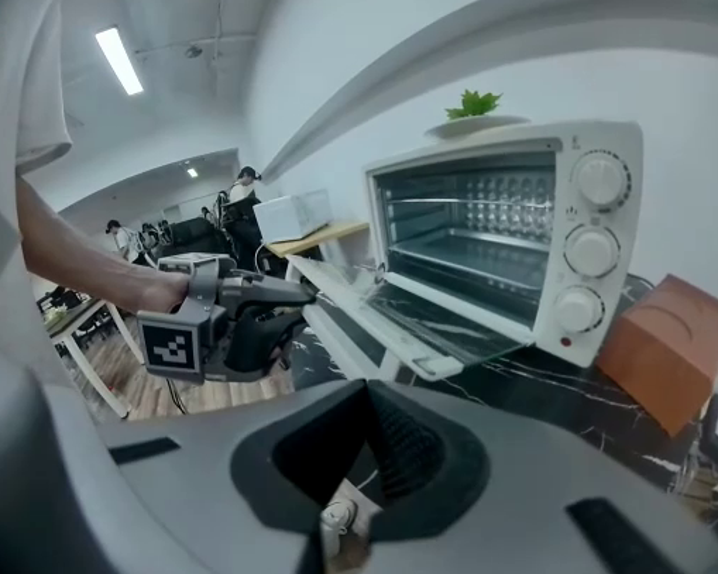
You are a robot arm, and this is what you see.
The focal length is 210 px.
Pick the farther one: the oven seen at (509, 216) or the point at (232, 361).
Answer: The oven seen at (509, 216) is further.
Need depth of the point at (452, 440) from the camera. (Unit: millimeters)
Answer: The depth is 55 millimeters.
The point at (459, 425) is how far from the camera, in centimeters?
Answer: That's 6.3 centimeters.
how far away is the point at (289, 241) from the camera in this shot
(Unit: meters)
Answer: 1.261 meters, roughly.
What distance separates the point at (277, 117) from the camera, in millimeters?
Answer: Estimated at 1686 millimeters.
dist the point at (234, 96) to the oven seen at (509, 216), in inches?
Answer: About 183.0 inches, straight-line.
